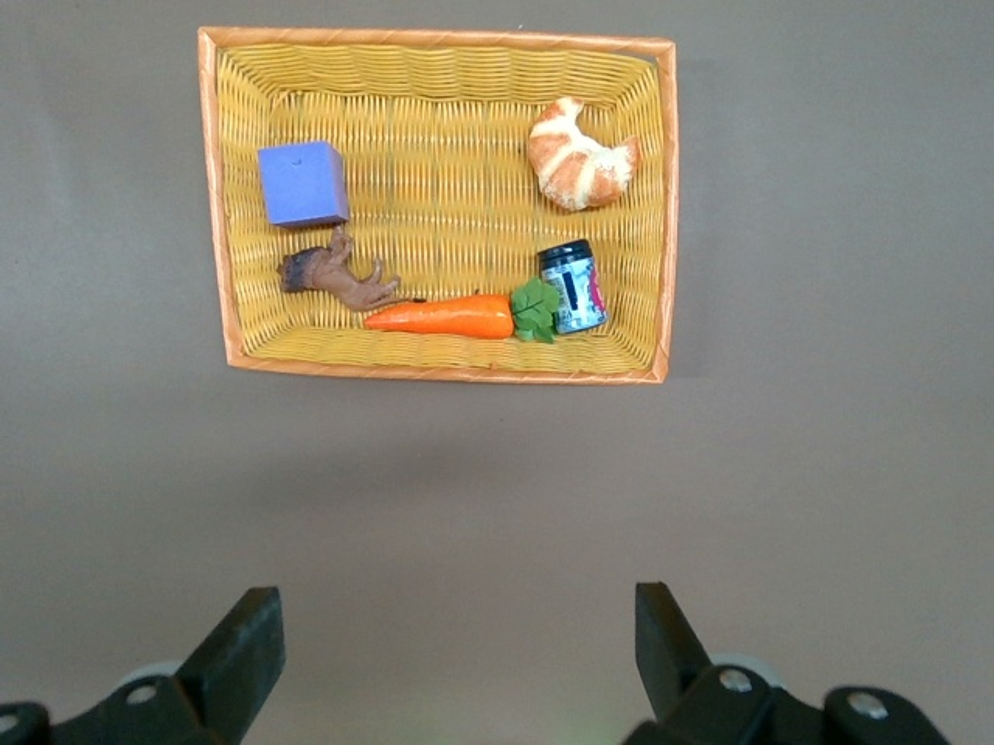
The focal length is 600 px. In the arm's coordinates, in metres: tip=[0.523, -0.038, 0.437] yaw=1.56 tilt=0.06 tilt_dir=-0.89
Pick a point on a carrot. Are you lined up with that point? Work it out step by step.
Carrot: at (482, 317)
Spot straight below the gripper: (503, 377)
Offset right in the image ≈ -0.020 m
Offset up in the image ≈ 0.051 m
Image right, in the arm's axes = (cos(yaw), sin(yaw)) = (cos(1.56), sin(1.56)) = (0.011, 1.000)
Image up, in the arm's axes = (-sin(yaw), cos(yaw)) = (-1.000, 0.011)
Move = offset right × image right + offset up × image up = -0.020 × (0.011, 1.000) + 0.051 × (-1.000, 0.011) = (-0.051, -0.019) m
New position = tip + move = (0.523, -0.038) + (-0.051, -0.019) = (0.472, -0.057) m
Length of the move = √((-0.051)² + (-0.019)²) = 0.054 m
Lined up (within 0.02 m)? 0.054 ≥ 0.02, so no
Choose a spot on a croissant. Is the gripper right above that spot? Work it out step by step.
Croissant: at (581, 174)
Spot straight below the gripper: (503, 377)
Offset right in the image ≈ 0.068 m
Offset up in the image ≈ 0.175 m
Image right, in the arm's axes = (cos(yaw), sin(yaw)) = (cos(1.56), sin(1.56)) = (0.011, 1.000)
Image up, in the arm's axes = (-sin(yaw), cos(yaw)) = (-1.000, 0.011)
Move = offset right × image right + offset up × image up = 0.068 × (0.011, 1.000) + 0.175 × (-1.000, 0.011) = (-0.174, 0.070) m
New position = tip + move = (0.523, -0.038) + (-0.174, 0.070) = (0.349, 0.032) m
Length of the move = √((-0.174)² + 0.070²) = 0.188 m
Lined up (within 0.02 m)? 0.188 ≥ 0.02, so no
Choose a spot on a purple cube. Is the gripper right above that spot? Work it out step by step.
Purple cube: at (302, 174)
Spot straight below the gripper: (503, 377)
Offset right in the image ≈ -0.169 m
Offset up in the image ≈ 0.175 m
Image right, in the arm's axes = (cos(yaw), sin(yaw)) = (cos(1.56), sin(1.56)) = (0.011, 1.000)
Image up, in the arm's axes = (-sin(yaw), cos(yaw)) = (-1.000, 0.011)
Move = offset right × image right + offset up × image up = -0.169 × (0.011, 1.000) + 0.175 × (-1.000, 0.011) = (-0.177, -0.167) m
New position = tip + move = (0.523, -0.038) + (-0.177, -0.167) = (0.346, -0.205) m
Length of the move = √((-0.177)² + (-0.167)²) = 0.243 m
Lined up (within 0.02 m)? 0.243 ≥ 0.02, so no
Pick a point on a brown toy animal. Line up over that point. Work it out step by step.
Brown toy animal: at (319, 267)
Spot straight below the gripper: (503, 377)
Offset right in the image ≈ -0.169 m
Offset up in the image ≈ 0.098 m
Image right, in the arm's axes = (cos(yaw), sin(yaw)) = (cos(1.56), sin(1.56)) = (0.011, 1.000)
Image up, in the arm's axes = (-sin(yaw), cos(yaw)) = (-1.000, 0.011)
Move = offset right × image right + offset up × image up = -0.169 × (0.011, 1.000) + 0.098 × (-1.000, 0.011) = (-0.100, -0.168) m
New position = tip + move = (0.523, -0.038) + (-0.100, -0.168) = (0.423, -0.206) m
Length of the move = √((-0.100)² + (-0.168)²) = 0.196 m
Lined up to begin with (within 0.02 m)? 0.196 ≥ 0.02, so no
